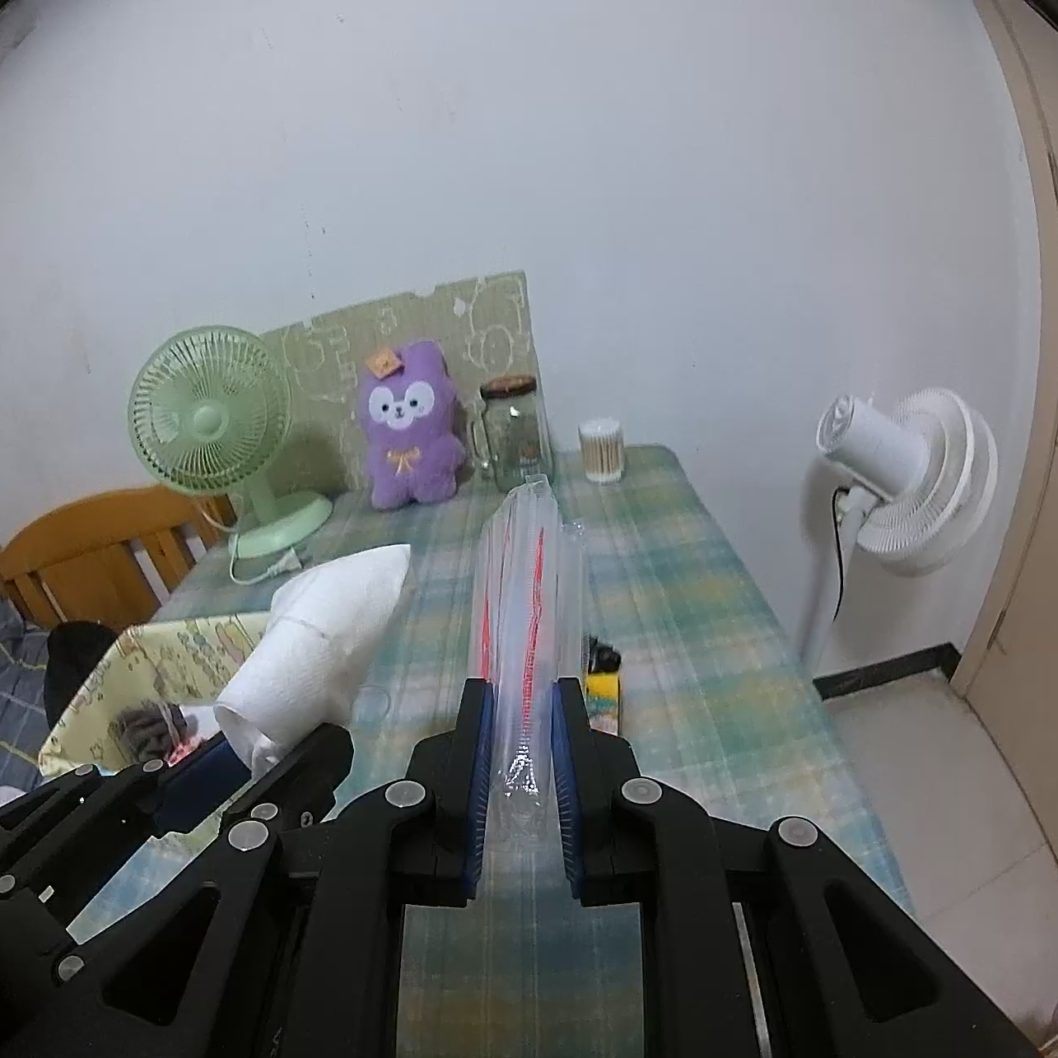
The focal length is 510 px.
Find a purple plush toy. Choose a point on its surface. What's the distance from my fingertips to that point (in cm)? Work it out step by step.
Where the fingertips would meet: at (522, 707), depth ~ 12.9 cm
Purple plush toy: at (406, 410), depth ~ 63.2 cm
Ahead = object depth - fingertip depth = 63.2 - 12.9 = 50.3 cm
Right of the fingertips ~ -14.8 cm
Down from the fingertips ~ -24.2 cm
Distance = sqrt(ahead**2 + right**2 + down**2) = sqrt(50.3**2 + (-14.8)**2 + (-24.2)**2) = 57.7 cm
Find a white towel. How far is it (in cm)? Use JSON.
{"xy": [300, 678], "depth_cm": 12.8}
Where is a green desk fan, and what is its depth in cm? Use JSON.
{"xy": [209, 399], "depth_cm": 49.3}
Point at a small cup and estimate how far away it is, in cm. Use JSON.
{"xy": [598, 436], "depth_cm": 61.4}
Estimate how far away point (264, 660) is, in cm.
12.6
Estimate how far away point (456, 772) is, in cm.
8.4
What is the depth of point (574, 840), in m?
0.074
